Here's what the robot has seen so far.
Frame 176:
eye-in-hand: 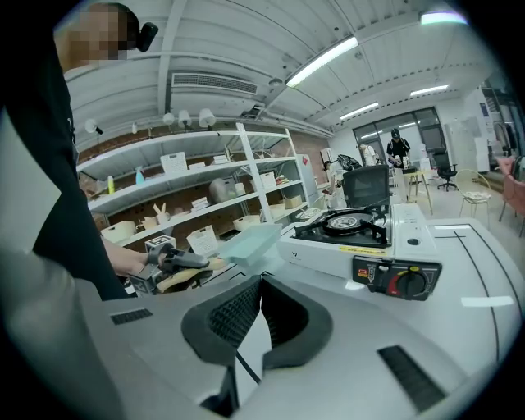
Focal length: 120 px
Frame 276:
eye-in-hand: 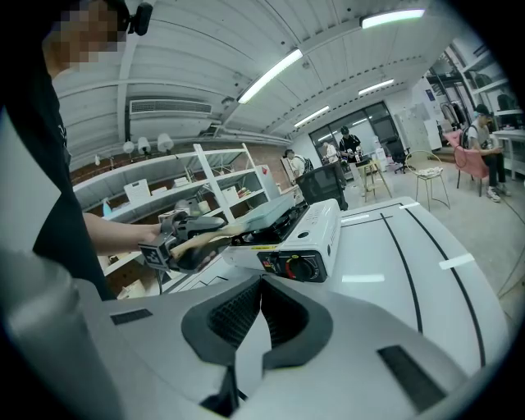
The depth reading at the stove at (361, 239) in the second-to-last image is 0.6 feet.
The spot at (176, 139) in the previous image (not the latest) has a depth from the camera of 3.4 feet.
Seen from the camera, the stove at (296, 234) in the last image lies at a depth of 0.8 feet.
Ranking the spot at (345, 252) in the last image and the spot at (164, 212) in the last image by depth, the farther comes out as the spot at (164, 212) in the last image.
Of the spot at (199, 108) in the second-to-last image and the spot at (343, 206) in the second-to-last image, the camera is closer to the spot at (199, 108) in the second-to-last image.
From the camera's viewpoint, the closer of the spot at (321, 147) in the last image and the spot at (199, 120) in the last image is the spot at (199, 120) in the last image.
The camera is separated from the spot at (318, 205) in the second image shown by 1.2 feet.
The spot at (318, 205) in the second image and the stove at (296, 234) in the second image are 0.6 feet apart.
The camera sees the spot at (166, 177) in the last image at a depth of 5.3 feet.
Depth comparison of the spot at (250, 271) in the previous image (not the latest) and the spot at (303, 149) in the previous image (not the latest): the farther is the spot at (303, 149) in the previous image (not the latest).
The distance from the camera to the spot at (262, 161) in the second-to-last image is 5.4 feet.
